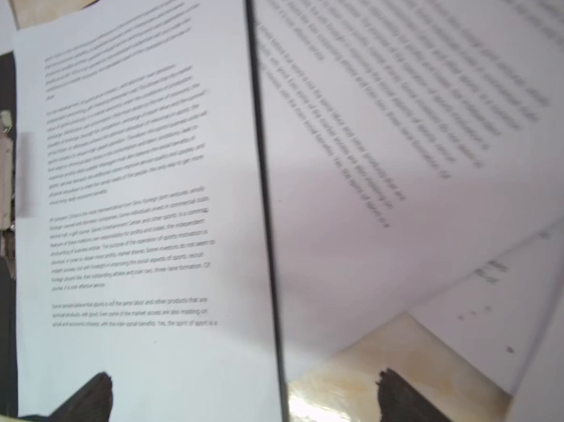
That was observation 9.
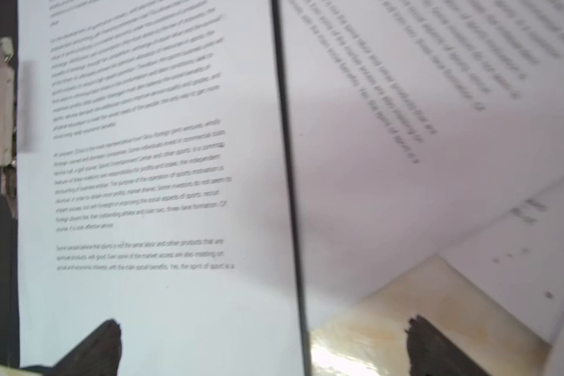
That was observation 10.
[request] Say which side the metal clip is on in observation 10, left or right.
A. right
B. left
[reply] B.
